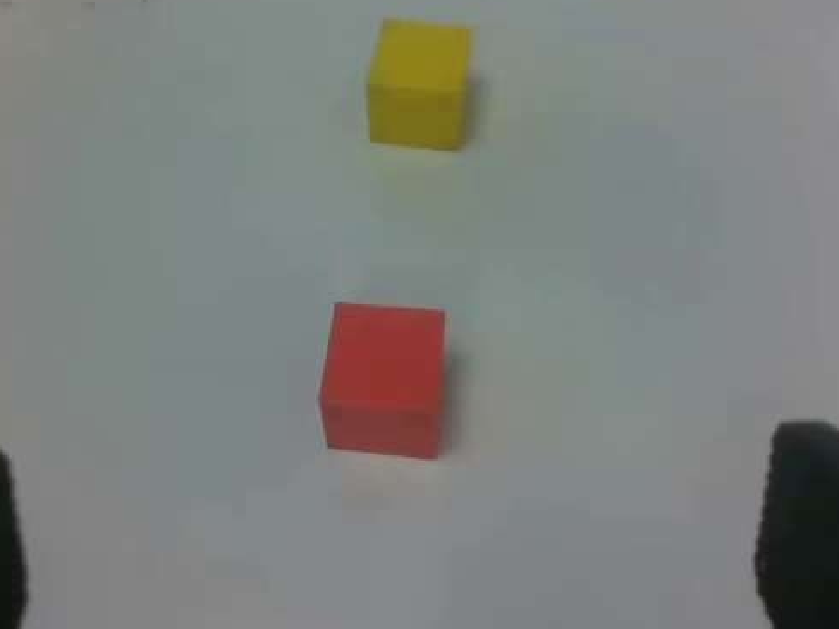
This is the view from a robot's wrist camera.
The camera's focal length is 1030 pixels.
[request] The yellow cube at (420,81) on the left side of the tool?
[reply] Nope
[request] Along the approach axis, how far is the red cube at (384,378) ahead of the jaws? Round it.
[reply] 21 centimeters
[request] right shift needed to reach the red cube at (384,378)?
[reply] Yep
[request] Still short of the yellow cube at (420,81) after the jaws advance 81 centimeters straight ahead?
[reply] Nope
